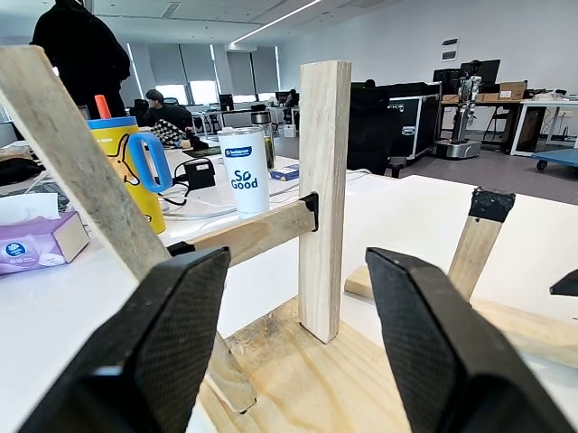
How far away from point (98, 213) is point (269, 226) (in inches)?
3.80

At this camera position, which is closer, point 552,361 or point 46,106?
point 46,106

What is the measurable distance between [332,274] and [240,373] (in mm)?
98

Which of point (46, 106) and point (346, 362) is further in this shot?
point (346, 362)

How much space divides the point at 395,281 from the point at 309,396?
154 millimetres

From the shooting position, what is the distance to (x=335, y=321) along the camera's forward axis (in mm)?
235

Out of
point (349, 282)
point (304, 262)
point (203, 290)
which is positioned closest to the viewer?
point (203, 290)

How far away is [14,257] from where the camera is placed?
0.42m

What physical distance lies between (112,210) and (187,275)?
0.218 feet

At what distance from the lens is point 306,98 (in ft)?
0.65

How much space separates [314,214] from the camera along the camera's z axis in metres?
0.21

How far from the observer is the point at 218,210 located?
620mm

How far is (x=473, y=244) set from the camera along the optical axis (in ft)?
0.71

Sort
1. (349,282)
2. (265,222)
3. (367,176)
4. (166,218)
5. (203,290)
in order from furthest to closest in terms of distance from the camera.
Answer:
(367,176) → (166,218) → (349,282) → (265,222) → (203,290)

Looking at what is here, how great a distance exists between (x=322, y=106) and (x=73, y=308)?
1.252 feet

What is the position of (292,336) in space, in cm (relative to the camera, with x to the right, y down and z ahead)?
(-0.2, 9.0, 24.3)

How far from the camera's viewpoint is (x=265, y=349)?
0.761 feet

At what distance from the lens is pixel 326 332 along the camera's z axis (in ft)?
0.76

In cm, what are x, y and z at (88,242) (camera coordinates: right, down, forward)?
(-38.6, 1.3, 51.3)

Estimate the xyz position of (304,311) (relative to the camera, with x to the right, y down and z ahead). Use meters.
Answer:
(0.009, 0.069, 0.246)

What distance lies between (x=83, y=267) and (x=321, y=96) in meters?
0.46

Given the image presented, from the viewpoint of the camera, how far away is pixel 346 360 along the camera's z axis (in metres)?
0.22

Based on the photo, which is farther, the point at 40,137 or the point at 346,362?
the point at 346,362
